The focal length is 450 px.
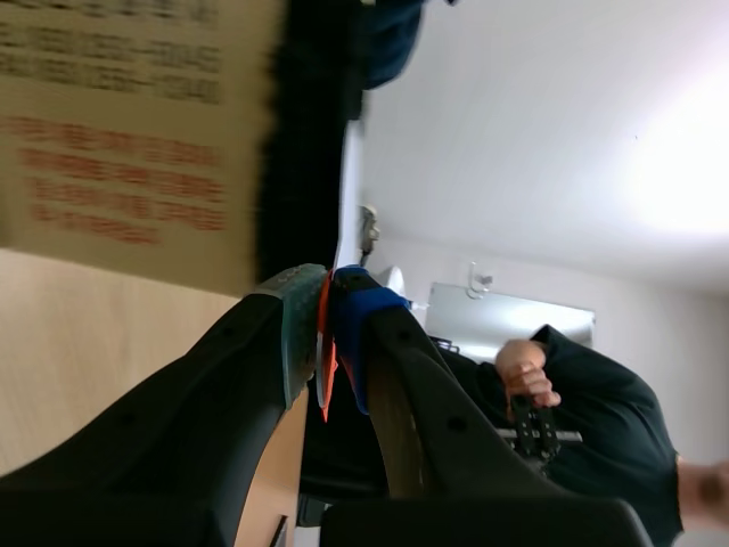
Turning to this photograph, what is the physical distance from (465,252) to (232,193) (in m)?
2.617

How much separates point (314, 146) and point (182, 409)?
0.255 ft

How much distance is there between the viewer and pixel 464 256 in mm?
2665

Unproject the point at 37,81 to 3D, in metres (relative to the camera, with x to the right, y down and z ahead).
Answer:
(-0.096, -0.054, 0.126)

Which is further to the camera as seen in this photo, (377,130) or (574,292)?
(574,292)

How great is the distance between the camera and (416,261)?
106.76 inches

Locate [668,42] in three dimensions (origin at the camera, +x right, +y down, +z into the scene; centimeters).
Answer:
(71.0, -54.8, 105.3)

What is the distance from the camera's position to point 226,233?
0.131 meters

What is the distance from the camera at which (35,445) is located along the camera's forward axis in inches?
7.69

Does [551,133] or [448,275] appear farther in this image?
[448,275]

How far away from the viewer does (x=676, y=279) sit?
2.307 m

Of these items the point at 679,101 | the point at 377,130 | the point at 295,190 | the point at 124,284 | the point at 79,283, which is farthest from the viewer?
the point at 377,130

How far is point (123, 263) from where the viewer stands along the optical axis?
0.145 meters

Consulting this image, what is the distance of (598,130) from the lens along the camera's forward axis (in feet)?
4.604

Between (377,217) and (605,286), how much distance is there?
134.4cm

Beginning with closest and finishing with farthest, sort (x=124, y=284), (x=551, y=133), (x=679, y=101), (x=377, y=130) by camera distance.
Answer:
(x=124, y=284) < (x=679, y=101) < (x=551, y=133) < (x=377, y=130)

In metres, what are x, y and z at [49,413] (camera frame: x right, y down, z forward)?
(-0.145, 0.064, 0.198)

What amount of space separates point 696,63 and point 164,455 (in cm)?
142.4

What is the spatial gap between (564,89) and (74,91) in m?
1.403

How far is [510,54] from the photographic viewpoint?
1.208 meters

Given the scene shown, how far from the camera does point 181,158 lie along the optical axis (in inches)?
4.94

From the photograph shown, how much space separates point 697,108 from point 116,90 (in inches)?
59.92
